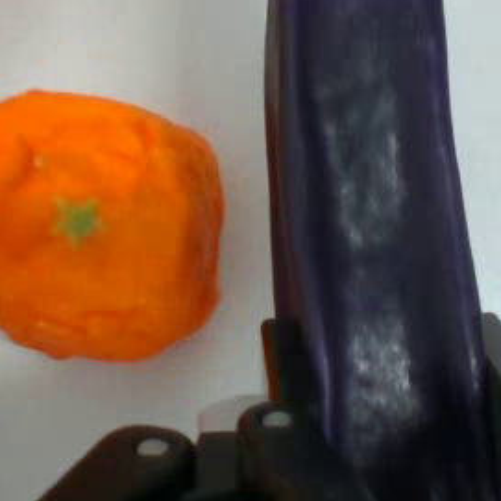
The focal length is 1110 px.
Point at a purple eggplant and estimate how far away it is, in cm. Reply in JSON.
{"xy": [376, 280], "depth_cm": 17.9}
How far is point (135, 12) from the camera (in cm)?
28.6
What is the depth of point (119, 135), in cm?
22.5
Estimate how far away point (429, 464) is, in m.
0.174
